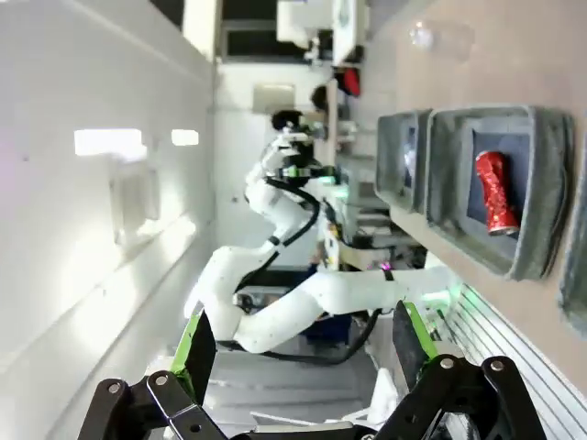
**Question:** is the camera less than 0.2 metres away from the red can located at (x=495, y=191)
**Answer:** nope

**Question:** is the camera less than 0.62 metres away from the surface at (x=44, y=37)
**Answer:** nope

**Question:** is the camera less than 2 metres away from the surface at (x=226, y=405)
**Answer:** nope

